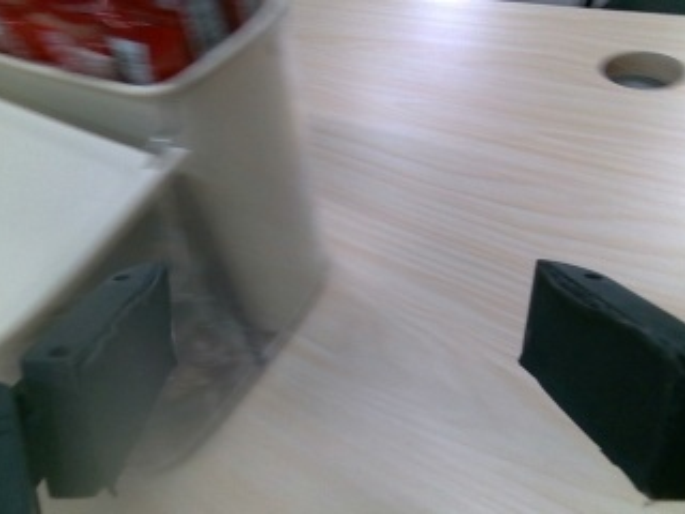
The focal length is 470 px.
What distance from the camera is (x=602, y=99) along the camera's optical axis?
0.32 m

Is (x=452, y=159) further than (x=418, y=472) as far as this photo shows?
Yes

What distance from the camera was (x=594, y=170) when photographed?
274 millimetres

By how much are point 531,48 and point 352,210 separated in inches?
8.46

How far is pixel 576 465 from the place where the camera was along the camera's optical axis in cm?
17.7

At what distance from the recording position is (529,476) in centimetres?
17.6

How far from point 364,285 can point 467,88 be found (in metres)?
0.19

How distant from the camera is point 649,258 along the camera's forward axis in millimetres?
232

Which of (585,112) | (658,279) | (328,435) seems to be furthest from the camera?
(585,112)

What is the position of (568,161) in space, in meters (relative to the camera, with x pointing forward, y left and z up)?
(0.280, -0.131, 0.055)

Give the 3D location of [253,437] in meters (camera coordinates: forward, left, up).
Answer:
(0.193, 0.038, -0.076)

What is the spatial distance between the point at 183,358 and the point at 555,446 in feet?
0.47

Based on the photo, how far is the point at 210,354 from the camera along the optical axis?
0.17m

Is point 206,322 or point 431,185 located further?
point 431,185

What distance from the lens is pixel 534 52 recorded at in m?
0.36

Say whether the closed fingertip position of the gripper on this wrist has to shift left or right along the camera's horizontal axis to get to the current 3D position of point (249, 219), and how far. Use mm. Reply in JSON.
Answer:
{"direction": "left", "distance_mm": 33}

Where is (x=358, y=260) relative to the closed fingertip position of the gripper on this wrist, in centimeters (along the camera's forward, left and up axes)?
(13.6, -0.8, 0.5)

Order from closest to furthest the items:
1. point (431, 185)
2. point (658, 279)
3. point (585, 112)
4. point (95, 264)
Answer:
1. point (95, 264)
2. point (658, 279)
3. point (431, 185)
4. point (585, 112)

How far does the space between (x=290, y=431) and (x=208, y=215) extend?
10.2cm

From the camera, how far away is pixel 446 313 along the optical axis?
223 mm

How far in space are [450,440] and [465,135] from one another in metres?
0.20

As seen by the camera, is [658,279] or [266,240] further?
[658,279]

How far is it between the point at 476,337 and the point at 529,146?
141mm

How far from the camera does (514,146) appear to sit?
29.4 centimetres

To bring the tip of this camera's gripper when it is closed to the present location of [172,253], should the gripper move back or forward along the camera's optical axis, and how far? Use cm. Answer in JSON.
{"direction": "forward", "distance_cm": 2.5}

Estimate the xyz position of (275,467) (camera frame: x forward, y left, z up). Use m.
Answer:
(0.184, 0.027, -0.084)

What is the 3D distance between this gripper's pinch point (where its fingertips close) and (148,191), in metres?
0.06
